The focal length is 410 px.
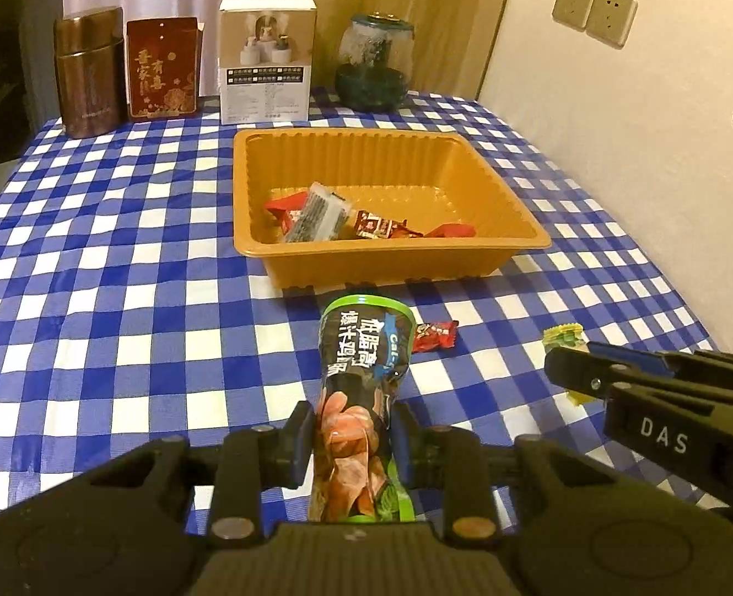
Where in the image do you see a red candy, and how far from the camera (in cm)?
(435, 337), 30.9 cm

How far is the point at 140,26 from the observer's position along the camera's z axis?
16.25 inches

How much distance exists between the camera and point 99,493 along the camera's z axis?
59 millimetres

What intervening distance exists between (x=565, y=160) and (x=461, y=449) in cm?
67.7

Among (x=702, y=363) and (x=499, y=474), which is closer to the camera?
(x=499, y=474)

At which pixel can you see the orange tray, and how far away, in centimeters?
(503,193), 39.3 centimeters

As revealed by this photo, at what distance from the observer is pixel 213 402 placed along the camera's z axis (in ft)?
0.844

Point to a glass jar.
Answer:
(373,61)

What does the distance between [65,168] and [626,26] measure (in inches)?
32.28

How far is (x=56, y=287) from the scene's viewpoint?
29.1 centimetres

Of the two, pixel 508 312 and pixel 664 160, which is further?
pixel 664 160

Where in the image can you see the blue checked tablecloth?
(117,304)

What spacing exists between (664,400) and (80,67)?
2.216ft

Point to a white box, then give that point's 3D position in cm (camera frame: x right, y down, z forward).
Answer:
[266, 61], at (-13.6, -33.0, 49.2)

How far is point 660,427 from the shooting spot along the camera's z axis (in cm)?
10.0

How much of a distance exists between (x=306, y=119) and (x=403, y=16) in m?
0.293

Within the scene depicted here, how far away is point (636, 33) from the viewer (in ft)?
1.344

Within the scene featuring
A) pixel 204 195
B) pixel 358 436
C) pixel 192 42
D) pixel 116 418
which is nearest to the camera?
pixel 358 436

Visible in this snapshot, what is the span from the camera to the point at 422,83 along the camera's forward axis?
740 millimetres

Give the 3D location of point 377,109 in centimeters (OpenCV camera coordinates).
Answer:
(1.9, -31.3, 63.2)

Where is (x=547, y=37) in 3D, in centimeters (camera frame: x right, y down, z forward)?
(32.6, -46.6, 57.6)

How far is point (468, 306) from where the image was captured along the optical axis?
361 millimetres
